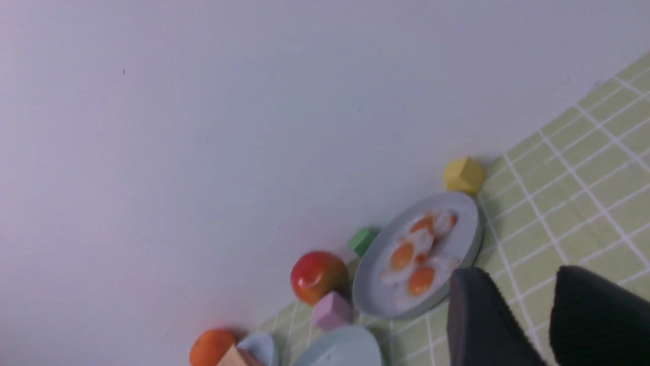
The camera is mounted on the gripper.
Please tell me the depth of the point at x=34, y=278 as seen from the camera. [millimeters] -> The depth is 745 millimeters.
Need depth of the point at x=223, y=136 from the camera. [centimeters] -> The point at x=223, y=136 sits about 59.3 centimeters away.
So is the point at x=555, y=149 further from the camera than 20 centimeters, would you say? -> Yep.
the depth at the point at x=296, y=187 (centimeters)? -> 62.7 centimeters or so.
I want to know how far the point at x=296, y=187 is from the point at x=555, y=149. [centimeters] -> About 32.0 centimeters apart.
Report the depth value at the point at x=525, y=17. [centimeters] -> Its depth is about 49.8 centimeters.
